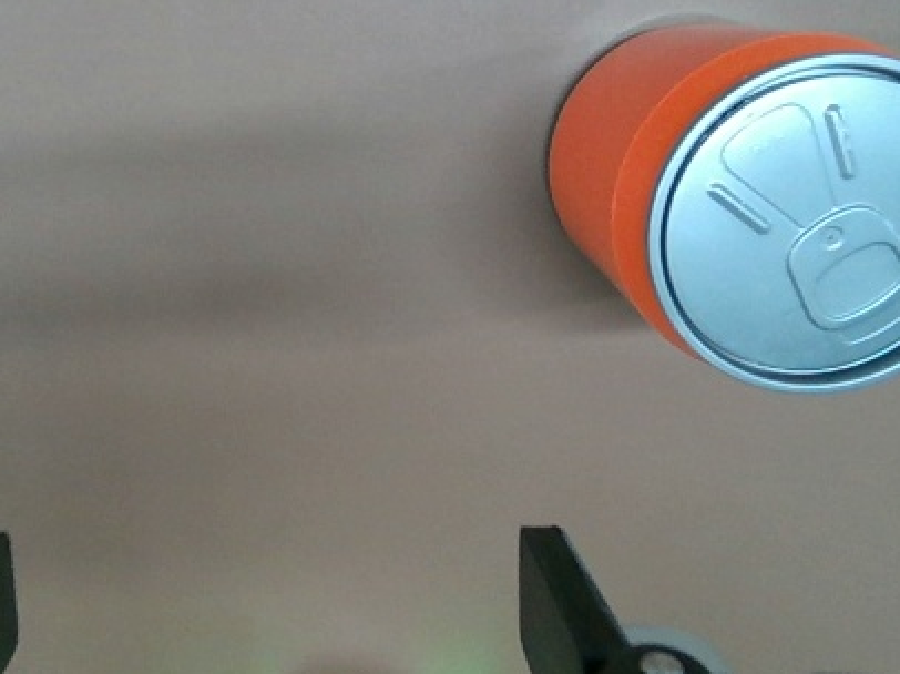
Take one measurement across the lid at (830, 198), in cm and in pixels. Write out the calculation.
Physical span ≈ 16.3 cm
Endpoints: (830, 56), (830, 389)
Apparent span = 389 − 56 = 333 px
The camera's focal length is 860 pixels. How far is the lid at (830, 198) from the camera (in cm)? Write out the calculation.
Distance = focal length × physical span ÷ apparent span = 860 × 16.3 ÷ 333 = 42.1 cm
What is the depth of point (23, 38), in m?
0.609
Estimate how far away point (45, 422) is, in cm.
68.4
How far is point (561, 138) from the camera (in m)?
0.565
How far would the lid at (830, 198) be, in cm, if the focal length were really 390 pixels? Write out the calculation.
Distance = focal length × physical span ÷ apparent span = 390 × 16.3 ÷ 333 = 19.1 cm
